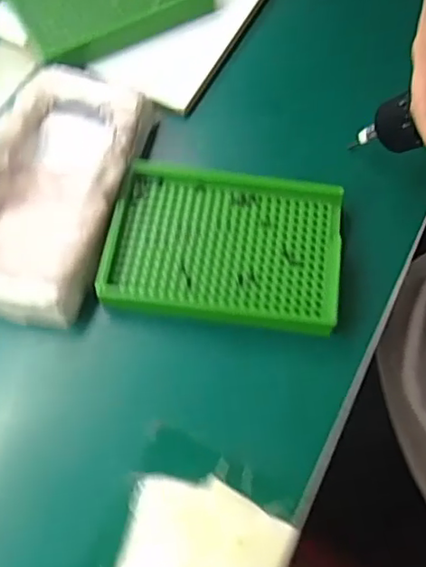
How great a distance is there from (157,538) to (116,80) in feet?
0.945

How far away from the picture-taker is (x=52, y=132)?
0.393 meters

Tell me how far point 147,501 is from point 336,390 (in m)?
0.120

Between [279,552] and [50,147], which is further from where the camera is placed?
[50,147]

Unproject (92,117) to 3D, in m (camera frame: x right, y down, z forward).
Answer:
(-0.079, -0.110, 0.393)

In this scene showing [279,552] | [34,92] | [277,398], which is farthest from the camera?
[34,92]

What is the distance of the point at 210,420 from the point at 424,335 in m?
0.209

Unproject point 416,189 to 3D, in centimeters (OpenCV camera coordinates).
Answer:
(13.3, -6.2, 38.8)

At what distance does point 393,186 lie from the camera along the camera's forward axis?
391mm

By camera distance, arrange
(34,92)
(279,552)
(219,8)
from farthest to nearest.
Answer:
(219,8)
(34,92)
(279,552)

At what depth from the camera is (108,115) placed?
387mm

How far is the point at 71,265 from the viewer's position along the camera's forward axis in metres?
0.341

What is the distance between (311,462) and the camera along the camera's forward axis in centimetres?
33.3

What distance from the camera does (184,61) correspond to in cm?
42.7

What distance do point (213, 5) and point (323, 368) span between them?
277 millimetres

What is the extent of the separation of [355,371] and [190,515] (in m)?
0.121

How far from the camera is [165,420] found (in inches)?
13.45

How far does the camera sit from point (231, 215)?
37.6 centimetres

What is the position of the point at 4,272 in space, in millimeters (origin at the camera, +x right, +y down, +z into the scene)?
(-117, -6, 341)

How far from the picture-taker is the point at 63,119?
39.5 cm

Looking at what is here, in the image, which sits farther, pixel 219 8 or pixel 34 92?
pixel 219 8

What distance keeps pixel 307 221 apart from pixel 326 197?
0.064 feet

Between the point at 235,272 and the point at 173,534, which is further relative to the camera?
the point at 235,272
